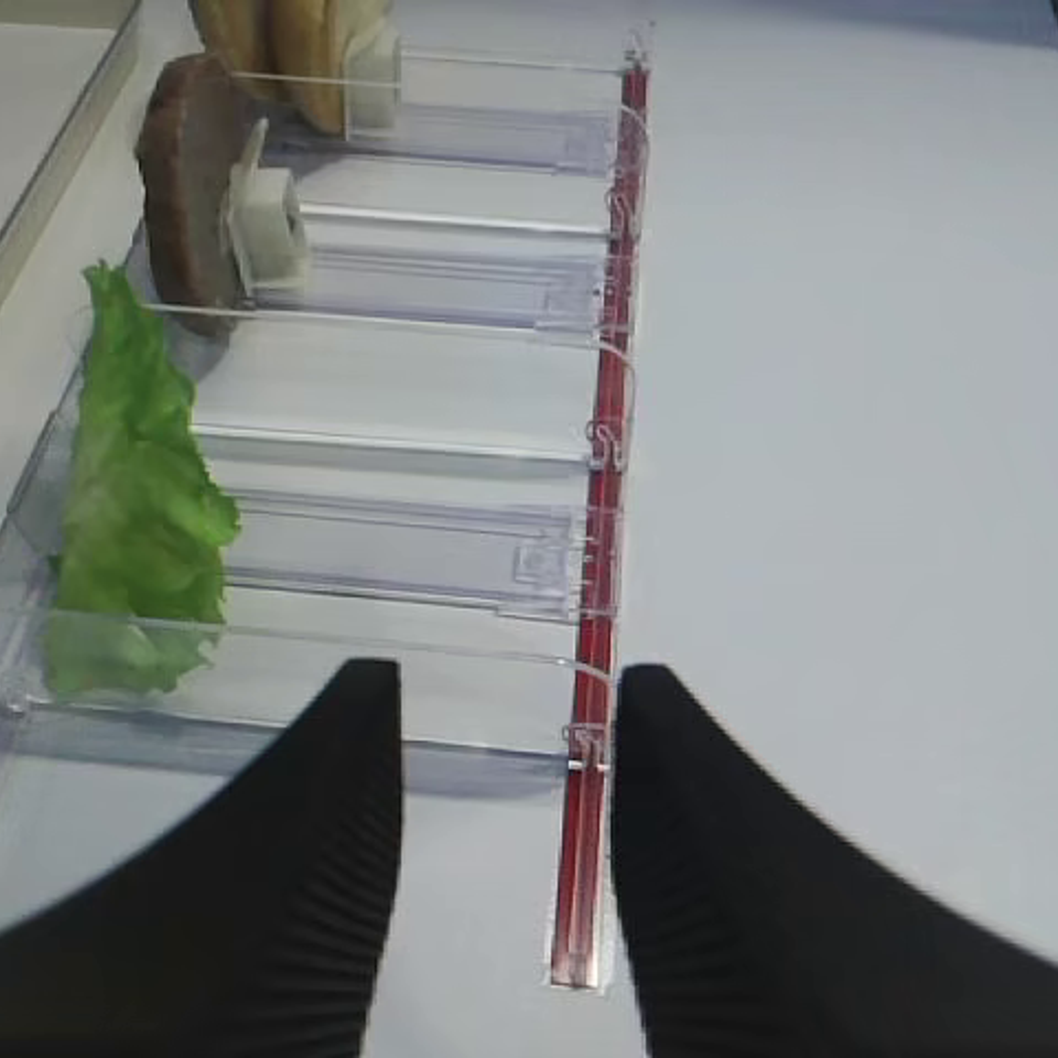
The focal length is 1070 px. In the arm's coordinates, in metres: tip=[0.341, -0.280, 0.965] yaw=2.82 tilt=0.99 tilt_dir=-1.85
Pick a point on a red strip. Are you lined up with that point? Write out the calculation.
Red strip: pixel (583, 843)
Where the gripper would land if it went straight down: (555, 999)
Offset right in the image ≈ 0.008 m
Offset up in the image ≈ 0.039 m
Image right, in the arm's axes = (cos(yaw), sin(yaw)) = (cos(2.82), sin(2.82)) = (-0.949, 0.316)
Image up, in the arm's axes = (-sin(yaw), cos(yaw)) = (-0.316, -0.949)
Move = offset right · image right + offset up · image up = 0.008 · (-0.949, 0.316) + 0.039 · (-0.316, -0.949) = (-0.020, -0.034) m
Target = tip + move = (0.341, -0.280) + (-0.020, -0.034) = (0.321, -0.314) m
Distance to move = √((-0.020)² + (-0.034)²) = 0.039 m
Lined up (within 0.02 m)? 0.039 ≥ 0.02, so no
